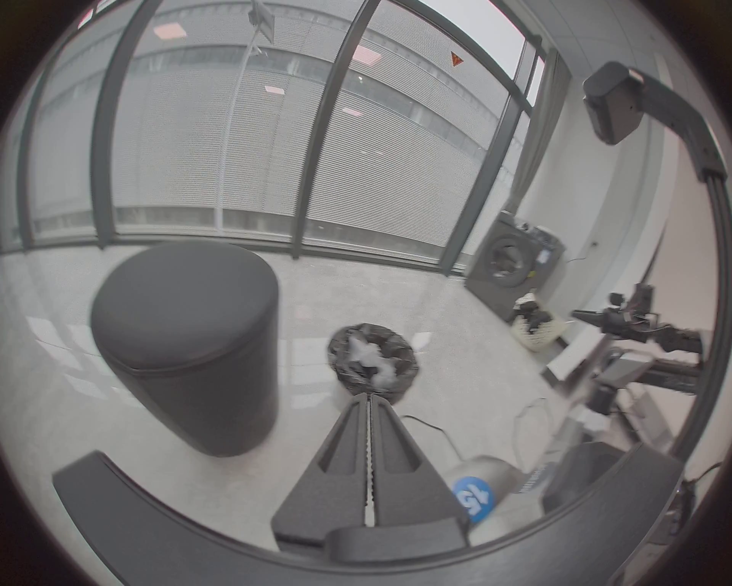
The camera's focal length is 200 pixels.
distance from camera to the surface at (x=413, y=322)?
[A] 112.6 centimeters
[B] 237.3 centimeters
A
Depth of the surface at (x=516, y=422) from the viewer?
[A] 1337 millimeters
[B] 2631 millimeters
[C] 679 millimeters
C
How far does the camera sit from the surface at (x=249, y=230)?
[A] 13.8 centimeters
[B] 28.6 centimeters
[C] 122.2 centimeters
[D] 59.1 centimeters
C
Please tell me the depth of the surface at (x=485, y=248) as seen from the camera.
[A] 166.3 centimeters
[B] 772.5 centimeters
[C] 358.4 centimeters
A
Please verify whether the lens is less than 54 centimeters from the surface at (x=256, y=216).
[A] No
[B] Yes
A
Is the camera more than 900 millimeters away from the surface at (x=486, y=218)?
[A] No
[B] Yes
B
